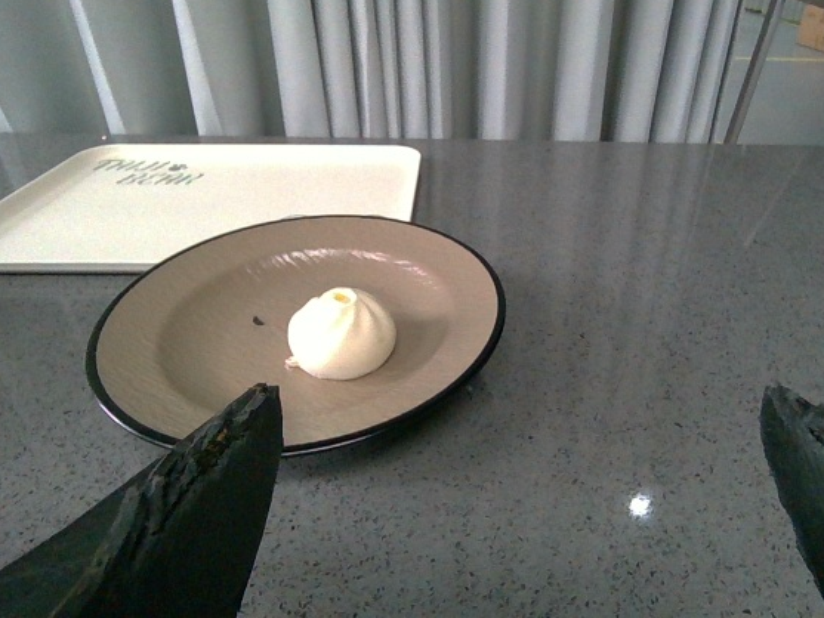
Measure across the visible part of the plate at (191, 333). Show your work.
Real size ≈ 21.1 cm
Edge pixels: (87, 370), (503, 301)
Size in the image = √((503 - 87)² + (370 - 301)²) = 422 px
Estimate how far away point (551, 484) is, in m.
0.283
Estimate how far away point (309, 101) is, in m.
0.715
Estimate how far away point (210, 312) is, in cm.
35.7
